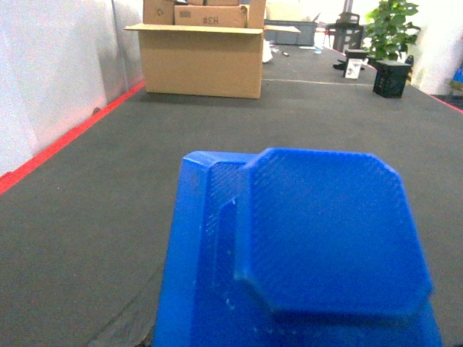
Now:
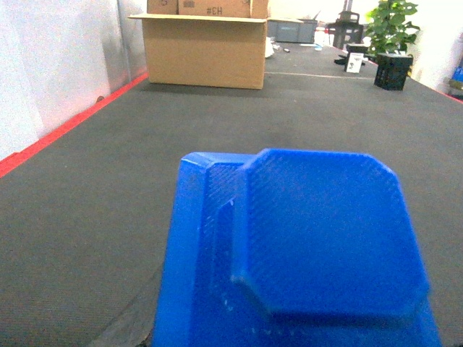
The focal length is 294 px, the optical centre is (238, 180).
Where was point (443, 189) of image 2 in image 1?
[439, 209]
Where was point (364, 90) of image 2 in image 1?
[362, 98]
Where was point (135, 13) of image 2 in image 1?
[131, 22]
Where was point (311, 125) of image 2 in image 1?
[308, 138]
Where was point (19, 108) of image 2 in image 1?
[13, 126]
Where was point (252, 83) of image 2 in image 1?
[250, 92]
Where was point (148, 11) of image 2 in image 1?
[144, 22]
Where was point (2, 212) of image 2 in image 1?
out of view
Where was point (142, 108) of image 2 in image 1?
[139, 121]
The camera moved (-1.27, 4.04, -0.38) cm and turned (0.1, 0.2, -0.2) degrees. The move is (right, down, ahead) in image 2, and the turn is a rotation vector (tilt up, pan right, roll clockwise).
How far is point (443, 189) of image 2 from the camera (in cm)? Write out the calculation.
Match in image 1: (439, 209)
Lens distortion: small
Without the rotation = (439, 209) rotated by (-0.1, -0.2, 0.2) degrees = (437, 210)
Shift in y = 210 - 189 = 21 px
Pixels from centre = 210 - 180 = 30 px
Depth = (focal length × move down - pixels from centre × move ahead) / shift = (294 × 4.04 - 30 × (-0.38)) / 21 = (1187.76 - (-11.4)) / 21 = 1199.16 / 21 = 57.1 cm
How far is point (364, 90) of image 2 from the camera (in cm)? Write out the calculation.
Match in image 1: (362, 98)
Lens distortion: small
Without the rotation = (362, 98) rotated by (-0.1, -0.2, 0.2) degrees = (361, 99)
Shift in y = 99 - 90 = 9 px, too small to triangulate
Estimated depth ≈ 126.4 cm
